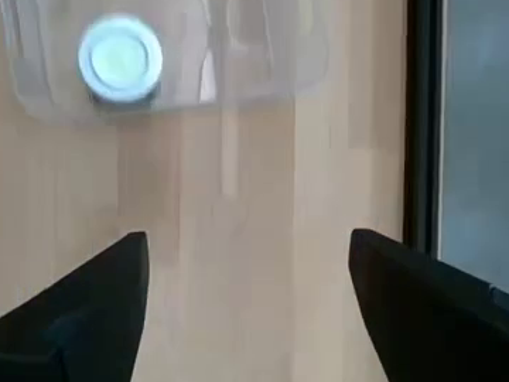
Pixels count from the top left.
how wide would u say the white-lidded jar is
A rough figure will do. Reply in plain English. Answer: The estimated width of the white-lidded jar is 0.05 metres.
